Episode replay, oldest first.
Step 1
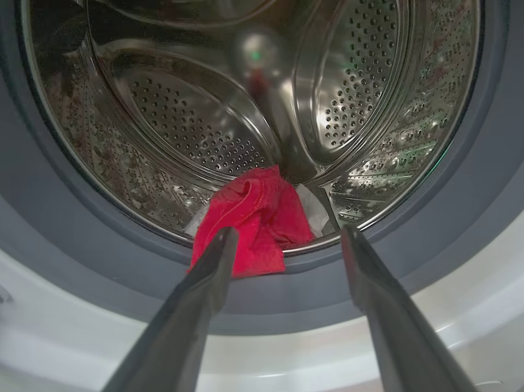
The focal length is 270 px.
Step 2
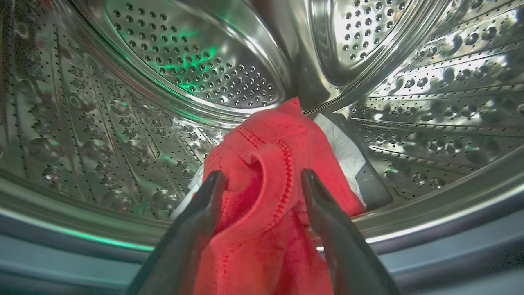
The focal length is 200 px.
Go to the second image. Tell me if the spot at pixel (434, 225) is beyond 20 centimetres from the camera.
No
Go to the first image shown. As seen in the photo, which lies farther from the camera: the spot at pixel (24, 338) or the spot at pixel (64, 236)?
The spot at pixel (24, 338)
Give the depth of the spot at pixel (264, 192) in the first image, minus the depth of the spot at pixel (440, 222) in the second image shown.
13.4 centimetres
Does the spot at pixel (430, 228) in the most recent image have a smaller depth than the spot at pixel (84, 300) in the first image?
Yes
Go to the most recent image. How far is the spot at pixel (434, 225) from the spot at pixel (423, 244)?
1.3 centimetres
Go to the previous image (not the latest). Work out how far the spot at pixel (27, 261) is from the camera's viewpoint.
15.7 centimetres
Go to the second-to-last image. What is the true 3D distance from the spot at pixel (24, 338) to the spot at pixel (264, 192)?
20.8 centimetres
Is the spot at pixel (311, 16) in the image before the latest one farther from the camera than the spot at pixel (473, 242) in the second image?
Yes
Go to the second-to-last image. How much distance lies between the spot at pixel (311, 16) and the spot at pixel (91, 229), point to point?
40.3 centimetres
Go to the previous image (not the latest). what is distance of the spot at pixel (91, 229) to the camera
18.8 centimetres
